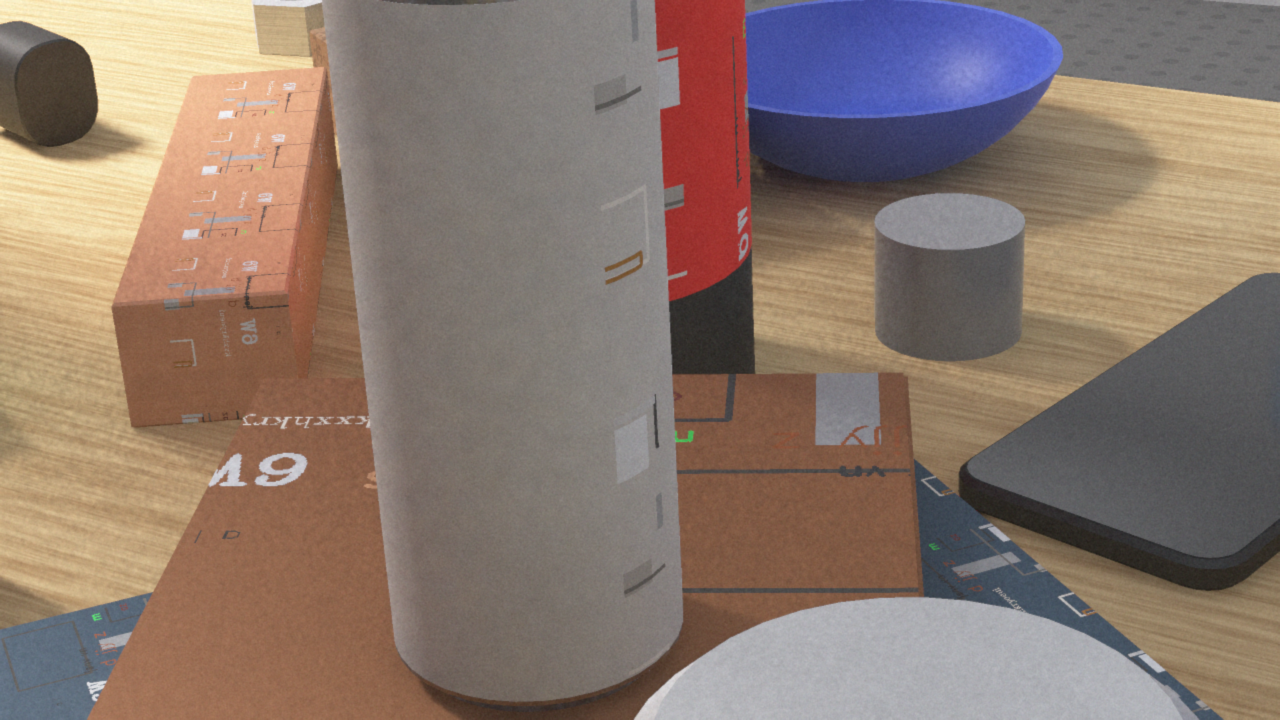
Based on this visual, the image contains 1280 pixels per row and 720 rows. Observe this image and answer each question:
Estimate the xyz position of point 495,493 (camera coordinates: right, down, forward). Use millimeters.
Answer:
(-24, 22, 363)

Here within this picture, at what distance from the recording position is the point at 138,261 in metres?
0.595

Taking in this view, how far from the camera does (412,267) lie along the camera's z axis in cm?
35.0

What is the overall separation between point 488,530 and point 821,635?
0.119 m

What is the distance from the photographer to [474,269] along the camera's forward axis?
0.346 m

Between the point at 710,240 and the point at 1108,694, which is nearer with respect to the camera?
the point at 1108,694

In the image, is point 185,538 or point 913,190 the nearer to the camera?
point 185,538

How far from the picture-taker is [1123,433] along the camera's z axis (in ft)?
1.768

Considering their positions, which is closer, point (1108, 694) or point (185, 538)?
point (1108, 694)

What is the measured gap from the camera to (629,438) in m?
0.368

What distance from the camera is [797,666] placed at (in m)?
0.251

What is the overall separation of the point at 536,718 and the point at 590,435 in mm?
56

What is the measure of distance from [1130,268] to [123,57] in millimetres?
434

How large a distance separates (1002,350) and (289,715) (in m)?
0.274

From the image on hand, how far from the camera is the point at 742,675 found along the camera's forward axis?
25.0 centimetres

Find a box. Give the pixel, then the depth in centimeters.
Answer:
(229,248), 60.0 centimeters

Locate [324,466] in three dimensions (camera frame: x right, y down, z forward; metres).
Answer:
(-0.068, 0.023, 0.473)

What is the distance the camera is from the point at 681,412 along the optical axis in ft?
1.602
